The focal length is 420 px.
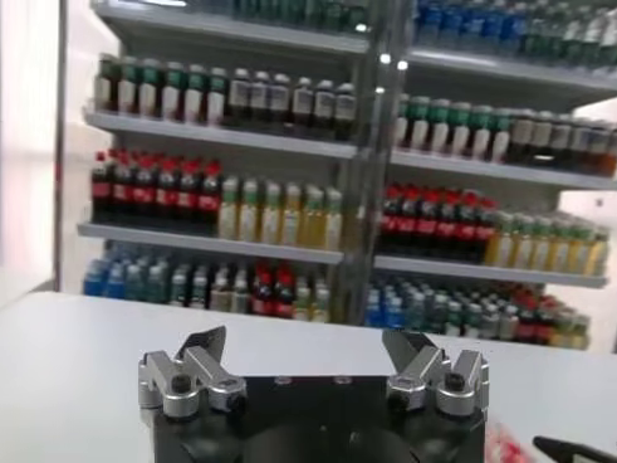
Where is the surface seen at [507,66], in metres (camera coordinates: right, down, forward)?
(0.674, -0.562, 1.465)

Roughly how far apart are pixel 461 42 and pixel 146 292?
4.593ft

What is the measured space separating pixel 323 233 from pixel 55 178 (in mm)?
882

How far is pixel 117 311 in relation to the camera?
1.800ft

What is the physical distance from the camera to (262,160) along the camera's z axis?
1.689 metres

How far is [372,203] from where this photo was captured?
4.427 ft

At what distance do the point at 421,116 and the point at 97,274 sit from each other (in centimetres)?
125.3

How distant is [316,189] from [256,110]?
0.338 meters

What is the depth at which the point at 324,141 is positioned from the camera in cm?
142.5

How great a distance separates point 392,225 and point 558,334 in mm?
757

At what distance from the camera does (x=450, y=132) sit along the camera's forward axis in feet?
4.899

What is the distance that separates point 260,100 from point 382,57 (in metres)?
0.410

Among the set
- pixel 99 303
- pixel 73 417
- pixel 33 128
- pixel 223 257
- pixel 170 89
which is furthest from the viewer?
pixel 33 128

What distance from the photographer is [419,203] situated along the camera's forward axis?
1.513m

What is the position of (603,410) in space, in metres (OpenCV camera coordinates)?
(0.343, 0.209, 0.501)

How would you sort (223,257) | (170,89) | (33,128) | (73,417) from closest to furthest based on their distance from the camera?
1. (73,417)
2. (170,89)
3. (223,257)
4. (33,128)

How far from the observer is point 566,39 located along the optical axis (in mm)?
1495

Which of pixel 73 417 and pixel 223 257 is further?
pixel 223 257

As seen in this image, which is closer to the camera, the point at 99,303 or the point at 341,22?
the point at 99,303

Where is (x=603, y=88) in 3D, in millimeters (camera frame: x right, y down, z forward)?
(1038, -501, 1535)

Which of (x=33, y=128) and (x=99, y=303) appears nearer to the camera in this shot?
(x=99, y=303)

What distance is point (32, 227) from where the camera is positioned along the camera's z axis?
206.4 centimetres

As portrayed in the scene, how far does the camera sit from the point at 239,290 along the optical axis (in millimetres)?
1438
